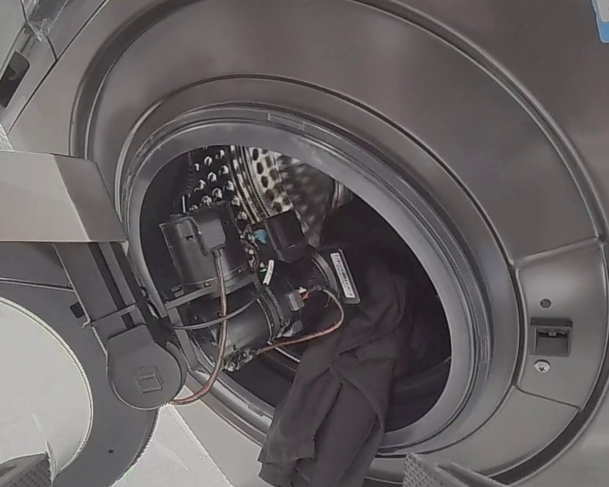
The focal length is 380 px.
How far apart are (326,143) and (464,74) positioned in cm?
7.2

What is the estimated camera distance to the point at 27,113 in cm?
30.1

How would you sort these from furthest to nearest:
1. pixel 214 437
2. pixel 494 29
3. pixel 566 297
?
pixel 214 437 > pixel 566 297 > pixel 494 29

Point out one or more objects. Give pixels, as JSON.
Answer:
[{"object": "hanging garment", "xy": [336, 410]}]

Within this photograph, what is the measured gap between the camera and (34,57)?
0.246m

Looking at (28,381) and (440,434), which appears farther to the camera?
(28,381)

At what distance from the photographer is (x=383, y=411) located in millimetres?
320

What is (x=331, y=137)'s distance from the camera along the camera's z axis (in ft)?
0.608

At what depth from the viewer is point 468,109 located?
0.151m

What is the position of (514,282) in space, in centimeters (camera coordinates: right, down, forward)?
(10.6, 1.8, 18.4)

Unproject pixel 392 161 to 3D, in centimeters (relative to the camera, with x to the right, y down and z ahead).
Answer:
(4.3, -3.9, 18.4)

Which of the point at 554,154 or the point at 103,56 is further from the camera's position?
the point at 103,56

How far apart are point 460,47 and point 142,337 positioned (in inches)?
9.70

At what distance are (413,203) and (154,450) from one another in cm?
87.4

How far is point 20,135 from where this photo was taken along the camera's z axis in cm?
33.2

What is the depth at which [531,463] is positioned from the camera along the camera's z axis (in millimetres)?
226

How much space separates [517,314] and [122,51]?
0.277 m

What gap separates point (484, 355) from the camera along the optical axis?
210 mm
